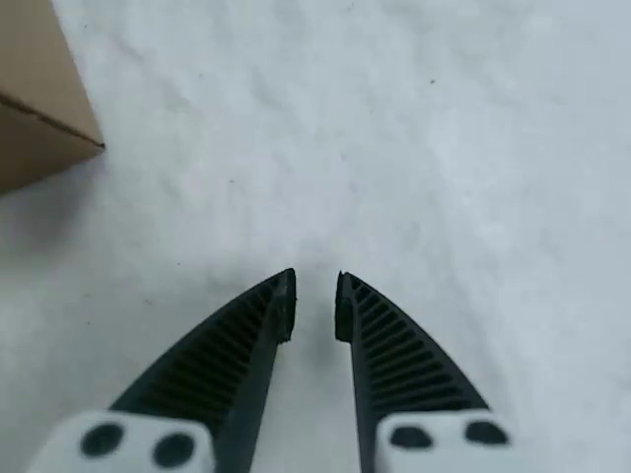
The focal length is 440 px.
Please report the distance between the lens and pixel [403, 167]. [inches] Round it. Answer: Roughly 6 inches.
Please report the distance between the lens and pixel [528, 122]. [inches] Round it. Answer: Roughly 6 inches.
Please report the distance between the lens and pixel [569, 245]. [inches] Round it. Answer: Roughly 5 inches.
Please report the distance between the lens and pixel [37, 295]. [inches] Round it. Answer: Roughly 6 inches.
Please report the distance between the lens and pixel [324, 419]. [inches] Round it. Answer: Roughly 6 inches.
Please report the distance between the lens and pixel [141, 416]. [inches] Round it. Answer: Roughly 3 inches.
